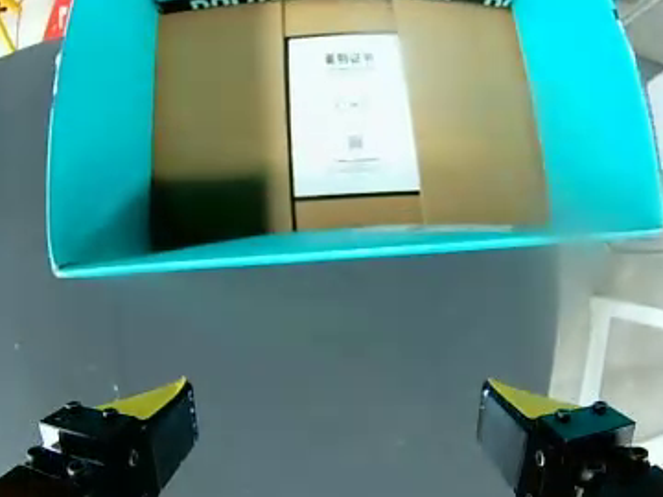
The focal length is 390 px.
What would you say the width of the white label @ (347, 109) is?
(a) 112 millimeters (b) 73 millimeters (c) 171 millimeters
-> a
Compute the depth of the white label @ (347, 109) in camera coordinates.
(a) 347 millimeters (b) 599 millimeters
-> a
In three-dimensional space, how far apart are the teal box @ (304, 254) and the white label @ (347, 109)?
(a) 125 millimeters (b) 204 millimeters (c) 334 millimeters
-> b
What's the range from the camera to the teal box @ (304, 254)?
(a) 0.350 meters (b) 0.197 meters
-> b
